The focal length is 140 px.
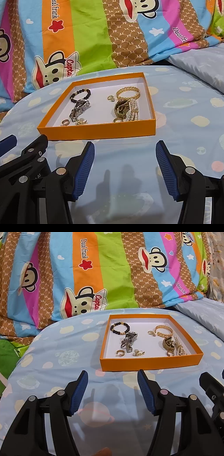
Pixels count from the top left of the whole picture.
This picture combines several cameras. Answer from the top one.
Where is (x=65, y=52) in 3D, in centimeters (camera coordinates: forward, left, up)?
(48.2, 18.9, 23.5)

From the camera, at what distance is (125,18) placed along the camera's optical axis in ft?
1.615

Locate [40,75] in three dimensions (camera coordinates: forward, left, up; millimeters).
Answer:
(478, 290, 142)

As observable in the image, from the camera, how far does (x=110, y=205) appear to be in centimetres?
12.5

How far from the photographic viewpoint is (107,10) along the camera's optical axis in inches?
18.88

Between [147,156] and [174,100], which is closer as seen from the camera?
[147,156]

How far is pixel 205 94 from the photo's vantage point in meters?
0.259

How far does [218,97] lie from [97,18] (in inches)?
21.16

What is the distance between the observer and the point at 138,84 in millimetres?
355

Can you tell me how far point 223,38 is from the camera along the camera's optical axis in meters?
0.589

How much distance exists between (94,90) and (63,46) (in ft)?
0.881

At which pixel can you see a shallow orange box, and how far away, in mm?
(98, 131), 207 mm

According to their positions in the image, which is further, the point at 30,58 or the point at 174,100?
the point at 30,58

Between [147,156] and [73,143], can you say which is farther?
[73,143]

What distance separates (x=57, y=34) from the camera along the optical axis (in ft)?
1.530

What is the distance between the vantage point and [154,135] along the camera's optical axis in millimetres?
198

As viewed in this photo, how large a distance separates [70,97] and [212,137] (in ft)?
1.117

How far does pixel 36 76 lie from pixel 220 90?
0.621 m
